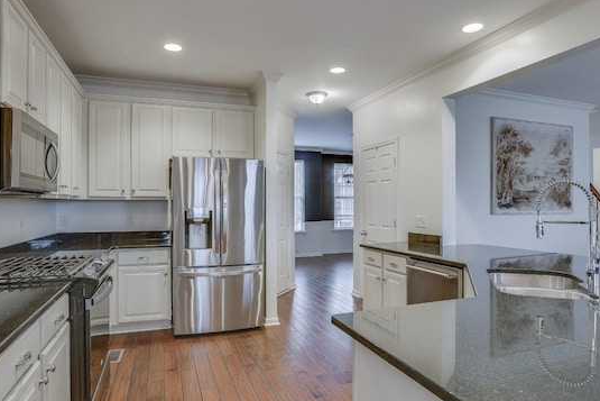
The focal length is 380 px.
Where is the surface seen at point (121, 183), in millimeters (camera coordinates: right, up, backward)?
(-1867, 176, -3930)

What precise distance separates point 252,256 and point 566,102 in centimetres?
433

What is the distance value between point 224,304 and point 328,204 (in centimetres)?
578

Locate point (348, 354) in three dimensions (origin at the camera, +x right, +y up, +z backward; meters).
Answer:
(0.41, -1.31, -3.21)

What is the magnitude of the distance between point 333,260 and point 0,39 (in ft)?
23.9

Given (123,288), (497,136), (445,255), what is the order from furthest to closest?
(497,136) → (123,288) → (445,255)

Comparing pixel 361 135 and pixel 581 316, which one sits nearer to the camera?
pixel 581 316

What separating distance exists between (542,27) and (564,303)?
205cm

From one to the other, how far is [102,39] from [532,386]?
139 inches

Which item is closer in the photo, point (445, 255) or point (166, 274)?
point (445, 255)

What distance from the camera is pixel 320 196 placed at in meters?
9.13

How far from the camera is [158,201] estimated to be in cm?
432

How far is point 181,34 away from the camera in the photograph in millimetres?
2972

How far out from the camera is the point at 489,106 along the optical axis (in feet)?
14.2

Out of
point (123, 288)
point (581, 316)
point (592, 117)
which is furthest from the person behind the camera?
point (592, 117)

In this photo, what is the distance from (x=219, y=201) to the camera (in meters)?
3.72

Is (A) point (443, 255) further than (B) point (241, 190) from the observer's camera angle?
No

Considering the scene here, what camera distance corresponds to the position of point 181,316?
362 centimetres

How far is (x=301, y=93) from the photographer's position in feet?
15.1

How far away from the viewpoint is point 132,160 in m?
3.95

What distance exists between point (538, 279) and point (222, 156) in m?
3.16

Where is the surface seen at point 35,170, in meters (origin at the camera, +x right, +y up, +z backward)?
(-1.53, 0.18, -2.17)

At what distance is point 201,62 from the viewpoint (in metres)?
3.59
